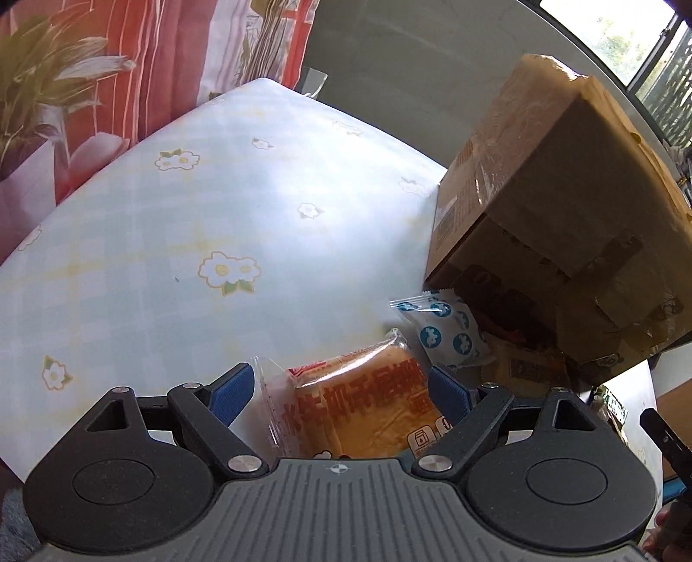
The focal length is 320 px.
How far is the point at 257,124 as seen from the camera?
14.16 inches

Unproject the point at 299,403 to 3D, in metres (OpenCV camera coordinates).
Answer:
(-0.020, 0.055, 0.156)

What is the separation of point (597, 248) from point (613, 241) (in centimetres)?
1.7

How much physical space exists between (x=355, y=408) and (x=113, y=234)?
225 mm

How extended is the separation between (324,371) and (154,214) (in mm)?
196

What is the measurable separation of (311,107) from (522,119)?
0.333m

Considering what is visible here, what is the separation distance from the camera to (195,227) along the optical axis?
9.61 inches

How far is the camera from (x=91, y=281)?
18.7 cm

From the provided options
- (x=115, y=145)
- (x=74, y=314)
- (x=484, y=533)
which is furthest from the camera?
(x=115, y=145)

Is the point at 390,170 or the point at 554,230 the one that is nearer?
the point at 554,230

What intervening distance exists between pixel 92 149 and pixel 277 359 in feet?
0.967

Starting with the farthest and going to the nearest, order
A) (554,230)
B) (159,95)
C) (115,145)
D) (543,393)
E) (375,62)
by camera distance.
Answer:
(375,62), (159,95), (115,145), (543,393), (554,230)

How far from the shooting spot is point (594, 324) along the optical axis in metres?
0.234

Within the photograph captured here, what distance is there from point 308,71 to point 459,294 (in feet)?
3.370

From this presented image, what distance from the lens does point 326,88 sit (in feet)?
4.229

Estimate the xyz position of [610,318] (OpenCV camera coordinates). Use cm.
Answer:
(25.6, 2.4, 22.5)

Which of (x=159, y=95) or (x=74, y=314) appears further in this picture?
(x=159, y=95)

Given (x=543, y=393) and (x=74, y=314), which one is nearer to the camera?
(x=74, y=314)

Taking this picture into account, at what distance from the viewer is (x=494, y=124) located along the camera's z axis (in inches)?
10.69

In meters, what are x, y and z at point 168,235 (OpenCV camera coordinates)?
(-0.136, -0.046, 0.231)

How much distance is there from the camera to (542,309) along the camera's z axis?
261mm

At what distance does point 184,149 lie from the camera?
0.956 ft

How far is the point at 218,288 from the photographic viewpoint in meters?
0.224
